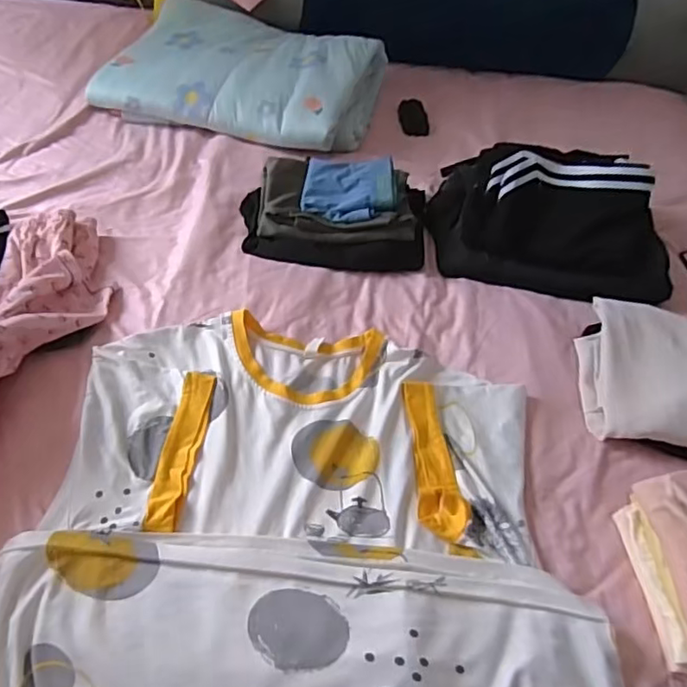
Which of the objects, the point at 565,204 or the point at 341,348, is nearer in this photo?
the point at 341,348

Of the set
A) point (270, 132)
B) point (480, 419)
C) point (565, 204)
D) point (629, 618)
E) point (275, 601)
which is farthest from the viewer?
point (270, 132)

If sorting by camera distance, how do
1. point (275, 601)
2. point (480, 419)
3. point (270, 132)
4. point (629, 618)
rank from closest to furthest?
point (275, 601)
point (629, 618)
point (480, 419)
point (270, 132)

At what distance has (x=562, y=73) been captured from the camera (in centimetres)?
143.5

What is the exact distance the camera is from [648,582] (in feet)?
2.12

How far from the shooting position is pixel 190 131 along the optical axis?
1098 millimetres

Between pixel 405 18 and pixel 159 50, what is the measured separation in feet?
1.90

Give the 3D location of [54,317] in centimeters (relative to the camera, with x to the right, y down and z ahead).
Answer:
(-36.6, -3.3, 67.8)

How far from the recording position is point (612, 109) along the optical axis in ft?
4.20

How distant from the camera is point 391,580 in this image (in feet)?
1.91

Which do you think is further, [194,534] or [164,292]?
[164,292]

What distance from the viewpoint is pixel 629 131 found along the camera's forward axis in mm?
1229

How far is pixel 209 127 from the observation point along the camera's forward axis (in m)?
1.07

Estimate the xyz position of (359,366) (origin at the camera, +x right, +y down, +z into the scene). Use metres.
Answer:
(0.014, 0.031, 0.768)

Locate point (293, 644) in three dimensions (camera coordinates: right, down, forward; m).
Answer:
(-0.051, 0.280, 0.533)

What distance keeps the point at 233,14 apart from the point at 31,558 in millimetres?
1156

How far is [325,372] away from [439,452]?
16.8 centimetres

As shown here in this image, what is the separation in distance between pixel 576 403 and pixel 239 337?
1.420 ft

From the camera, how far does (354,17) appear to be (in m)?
1.34

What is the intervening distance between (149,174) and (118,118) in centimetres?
22.9

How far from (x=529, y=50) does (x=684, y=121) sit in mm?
358

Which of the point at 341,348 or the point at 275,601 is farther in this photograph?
the point at 341,348

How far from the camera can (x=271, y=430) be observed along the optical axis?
679mm
